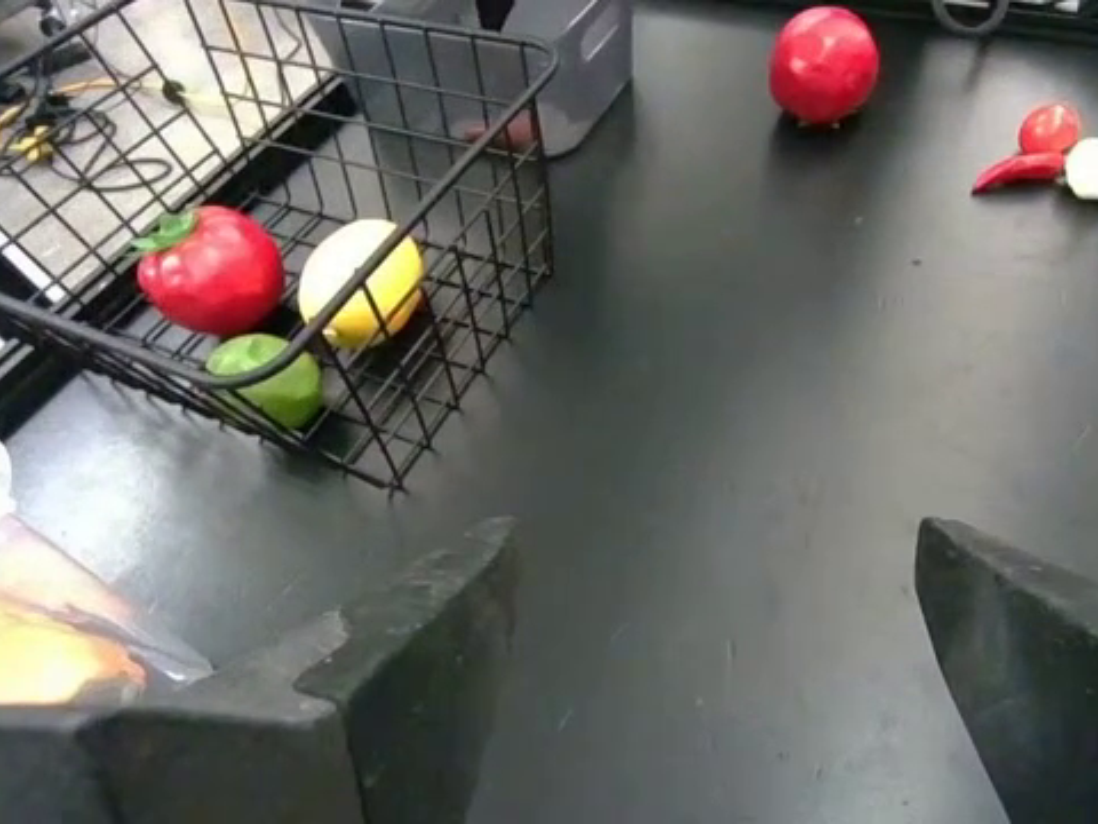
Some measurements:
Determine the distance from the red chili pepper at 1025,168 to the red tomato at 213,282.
45.9 cm
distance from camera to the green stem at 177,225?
38.8 cm
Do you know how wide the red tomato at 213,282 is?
6.6 cm
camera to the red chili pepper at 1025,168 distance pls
43.6 cm
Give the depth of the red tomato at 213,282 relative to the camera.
38.2 cm
